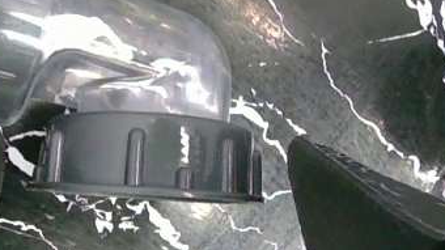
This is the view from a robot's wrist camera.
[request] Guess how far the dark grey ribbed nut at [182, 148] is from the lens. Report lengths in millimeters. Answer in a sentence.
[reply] The estimated depth of the dark grey ribbed nut at [182, 148] from the camera is 125 millimeters.
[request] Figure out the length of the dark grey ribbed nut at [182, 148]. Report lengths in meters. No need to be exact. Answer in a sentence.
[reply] Based on the photo, the length of the dark grey ribbed nut at [182, 148] is estimated at 0.06 meters.
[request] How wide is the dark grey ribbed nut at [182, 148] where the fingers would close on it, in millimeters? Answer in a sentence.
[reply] Width-wise, the dark grey ribbed nut at [182, 148] comes in at 20 millimeters.
